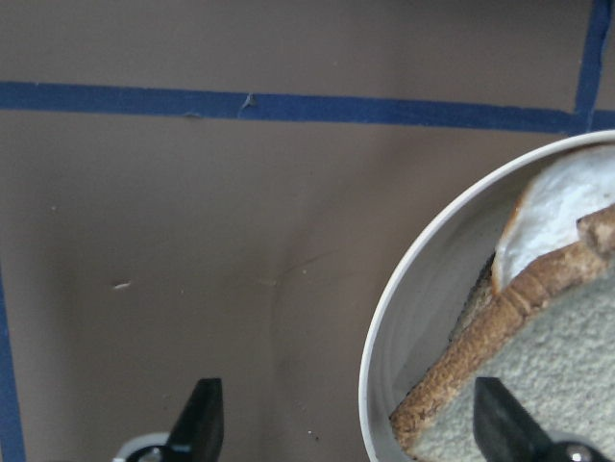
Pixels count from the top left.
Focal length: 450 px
How far to the side of the end effector does the bread at x=552, y=355 lie?
A) 8 cm to the right
B) 8 cm to the left
A
How far to the side of the end effector does the dark brown crust at x=575, y=264 lie?
A) 8 cm to the right
B) 8 cm to the left
A
Please tell me the depth of the dark brown crust at x=575, y=264 as seen from the camera.
A) 15 cm
B) 1 cm
C) 3 cm
D) 7 cm
A
For the dark brown crust at x=575, y=264, give the up-or-down offset from the gripper's boresight in the wrist image.
A) 5 cm down
B) 5 cm up
B
I want to point straight at the bread at x=552, y=355. In my camera view, up or down?
A) down
B) up
B
